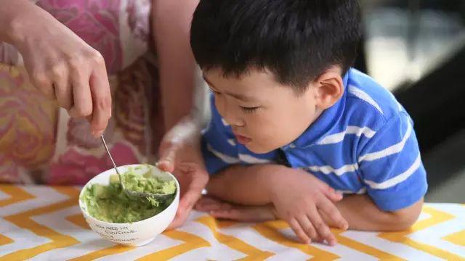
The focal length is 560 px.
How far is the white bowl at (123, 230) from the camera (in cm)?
83.3
